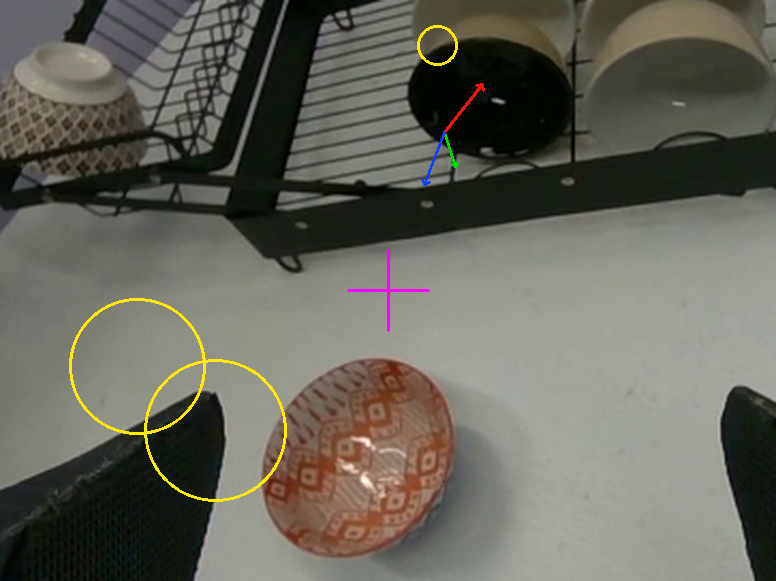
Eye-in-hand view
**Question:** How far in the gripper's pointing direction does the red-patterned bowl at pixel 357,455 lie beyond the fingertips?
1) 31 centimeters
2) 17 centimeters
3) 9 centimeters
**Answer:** 2) 17 centimeters

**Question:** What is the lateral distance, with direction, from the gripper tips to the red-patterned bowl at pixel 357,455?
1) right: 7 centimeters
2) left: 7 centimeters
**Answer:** 2) left: 7 centimeters

